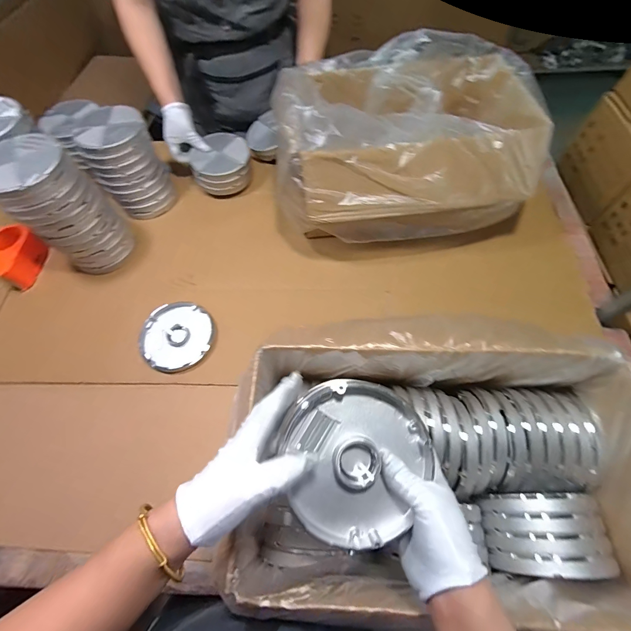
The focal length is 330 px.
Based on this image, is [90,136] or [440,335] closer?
[440,335]

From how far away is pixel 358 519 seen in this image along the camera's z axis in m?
0.301

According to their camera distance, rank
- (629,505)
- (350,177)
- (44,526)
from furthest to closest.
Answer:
(44,526) → (350,177) → (629,505)

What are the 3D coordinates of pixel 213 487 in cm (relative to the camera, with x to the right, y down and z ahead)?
(-8.3, 13.9, 26.5)

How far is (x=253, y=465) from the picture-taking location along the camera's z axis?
27.1 cm

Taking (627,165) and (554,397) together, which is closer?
(554,397)

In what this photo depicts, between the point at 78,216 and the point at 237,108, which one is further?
the point at 237,108

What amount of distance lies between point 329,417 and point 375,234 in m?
0.432

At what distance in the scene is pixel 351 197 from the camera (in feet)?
1.866

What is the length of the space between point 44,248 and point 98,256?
0.171 metres

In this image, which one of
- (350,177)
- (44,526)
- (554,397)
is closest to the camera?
(554,397)

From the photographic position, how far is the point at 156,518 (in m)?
0.262

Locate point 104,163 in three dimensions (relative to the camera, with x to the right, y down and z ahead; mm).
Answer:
(-416, -300, 647)

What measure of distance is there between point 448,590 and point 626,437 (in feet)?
0.960

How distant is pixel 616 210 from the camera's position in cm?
75.6

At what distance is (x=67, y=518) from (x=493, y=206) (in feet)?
3.280

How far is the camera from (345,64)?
2.119ft

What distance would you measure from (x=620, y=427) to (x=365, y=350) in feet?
1.025

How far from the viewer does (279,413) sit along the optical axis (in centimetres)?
30.2

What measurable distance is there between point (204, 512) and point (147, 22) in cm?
89.0

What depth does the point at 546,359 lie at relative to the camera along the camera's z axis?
0.399m

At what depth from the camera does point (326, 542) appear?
28.3 centimetres

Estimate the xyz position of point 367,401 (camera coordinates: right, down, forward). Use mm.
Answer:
(50, 83, 317)
